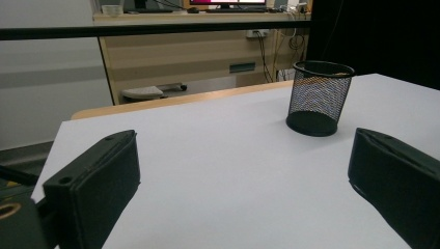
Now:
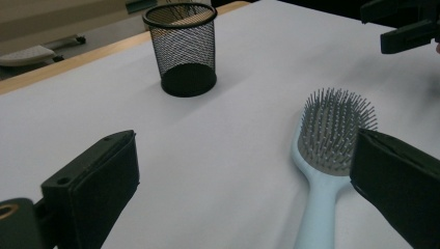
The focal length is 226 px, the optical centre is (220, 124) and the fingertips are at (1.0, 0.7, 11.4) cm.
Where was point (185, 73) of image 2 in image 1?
[310, 117]
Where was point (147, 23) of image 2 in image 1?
[298, 70]
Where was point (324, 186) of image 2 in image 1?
out of view
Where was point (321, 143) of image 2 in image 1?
out of view
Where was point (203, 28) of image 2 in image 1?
[342, 82]
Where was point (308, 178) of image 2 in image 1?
out of view
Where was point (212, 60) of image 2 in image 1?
[337, 114]
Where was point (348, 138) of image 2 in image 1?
out of view
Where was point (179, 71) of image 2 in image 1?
[305, 114]
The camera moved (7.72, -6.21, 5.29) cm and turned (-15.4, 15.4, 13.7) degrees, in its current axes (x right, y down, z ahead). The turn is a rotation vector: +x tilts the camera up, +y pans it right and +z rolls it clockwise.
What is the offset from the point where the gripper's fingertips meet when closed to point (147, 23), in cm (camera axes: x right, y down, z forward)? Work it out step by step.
Same point in image 1: (298, 70)
Lens distortion: small
Corrected for the turn = (298, 70) rotated by (15.4, -15.4, -13.7) degrees = (216, -7)
Parallax in x = 216 − 147 = 69 px
Pixels from centre = 216 − 220 = -4 px
Depth = (focal length × move right − pixels from centre × move ahead) ÷ parallax = (226 × 7.72 − (-4) × 5.29) ÷ 69 = (1744.72 − (-21.16)) ÷ 69 = 1765.88 ÷ 69 = 25.6 cm
Right of the camera = (x − centre x) × depth ÷ focal length = (147 − 220) × 25.6 ÷ 226 = -8.3 cm
Down from the camera = (y − centre y) × depth ÷ focal length = (23 − 124) × 25.6 ÷ 226 = -11.4 cm
Offset = (right, down, depth) − fingertips = (-8.3, -11.4, 25.6) − (1.0, 0.7, 11.4) = (-9.3, -12.1, 14.2) cm
Between the fingers? no
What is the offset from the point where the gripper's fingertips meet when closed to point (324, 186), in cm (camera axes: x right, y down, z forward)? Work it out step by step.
Same point in image 1: out of view, so can't triangulate
Depth ≈ 18.8 cm
Right of the camera = (x − centre x) × depth ÷ focal length = (324 − 220) × 18.8 ÷ 226 = 8.7 cm
Down from the camera = (y − centre y) × depth ÷ focal length = (186 − 124) × 18.8 ÷ 226 = 5.2 cm
Offset = (right, down, depth) − fingertips = (8.7, 5.2, 18.8) − (1.0, 0.7, 11.4) = (7.7, 4.5, 7.4) cm
Between the fingers? no
